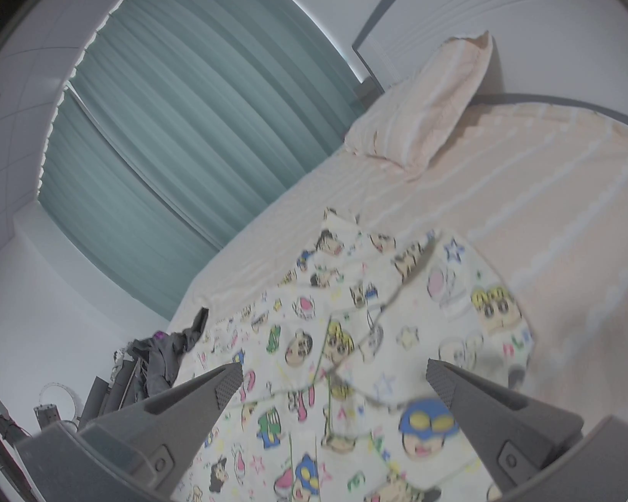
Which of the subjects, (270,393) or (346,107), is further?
(346,107)

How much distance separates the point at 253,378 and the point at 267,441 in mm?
106

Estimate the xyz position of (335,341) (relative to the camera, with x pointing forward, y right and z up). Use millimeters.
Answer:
(216, 25, -105)

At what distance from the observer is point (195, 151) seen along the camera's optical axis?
1.338m

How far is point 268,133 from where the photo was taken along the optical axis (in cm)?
132.4

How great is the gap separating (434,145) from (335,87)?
1.310 m

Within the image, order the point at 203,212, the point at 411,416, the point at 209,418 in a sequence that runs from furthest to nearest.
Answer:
the point at 203,212 > the point at 411,416 > the point at 209,418

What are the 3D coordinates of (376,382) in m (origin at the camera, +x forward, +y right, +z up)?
(0.156, 0.057, -0.122)

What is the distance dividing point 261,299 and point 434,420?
1.292 ft

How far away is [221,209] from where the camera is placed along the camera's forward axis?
1.582 metres

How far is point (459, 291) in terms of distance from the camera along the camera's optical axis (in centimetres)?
15.7

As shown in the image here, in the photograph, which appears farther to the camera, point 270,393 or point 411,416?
point 270,393

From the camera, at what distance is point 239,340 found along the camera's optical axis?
0.372 m

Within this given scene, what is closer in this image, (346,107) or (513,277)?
(513,277)

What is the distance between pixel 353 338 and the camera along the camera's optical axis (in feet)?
0.681

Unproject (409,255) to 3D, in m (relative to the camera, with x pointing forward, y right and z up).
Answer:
(0.214, 0.111, -0.004)

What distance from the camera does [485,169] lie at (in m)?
0.244

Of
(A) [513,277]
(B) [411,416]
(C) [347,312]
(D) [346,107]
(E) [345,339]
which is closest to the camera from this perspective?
(B) [411,416]

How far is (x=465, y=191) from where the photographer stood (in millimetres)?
247

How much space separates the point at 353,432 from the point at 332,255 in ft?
0.809

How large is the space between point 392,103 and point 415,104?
0.262 meters

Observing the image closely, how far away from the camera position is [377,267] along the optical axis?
242 millimetres

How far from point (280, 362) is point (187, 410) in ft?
0.775
